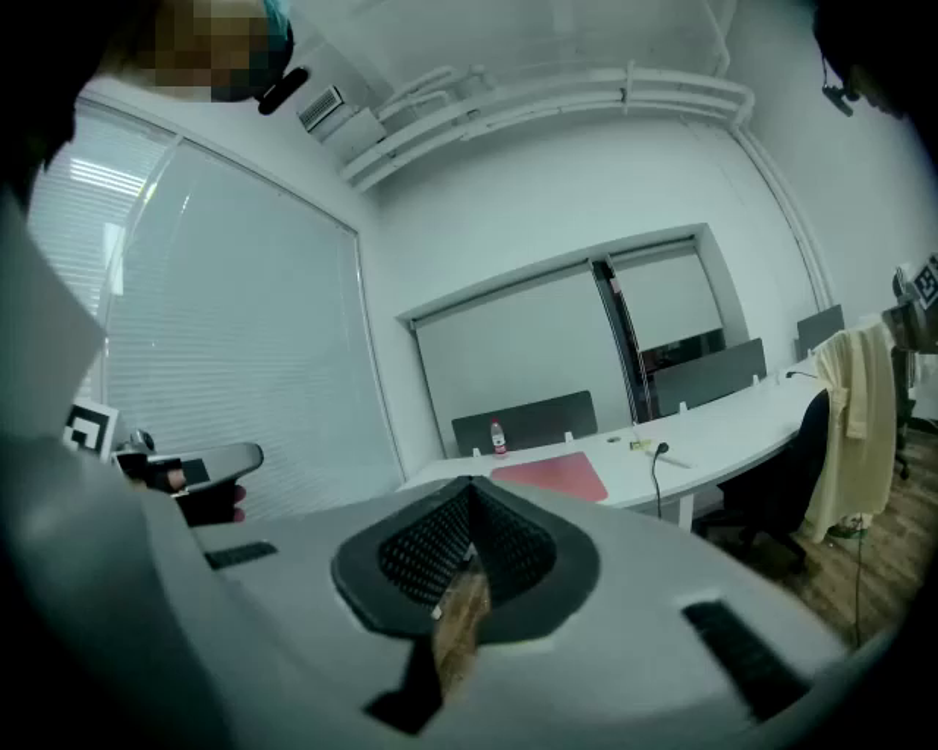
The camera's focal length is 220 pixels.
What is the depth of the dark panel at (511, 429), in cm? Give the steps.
Physical size ≈ 82.8 cm
Opposite edges: (456, 441), (594, 411)
Size in the image = √((594 - 456)² + (441 - 411)²) = 141 px
Distance = focal length · physical size / size in the image = 220 · 82.8 / 141 = 129.2 cm
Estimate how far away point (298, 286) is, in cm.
88.0
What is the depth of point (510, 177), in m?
1.25
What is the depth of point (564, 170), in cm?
112.6
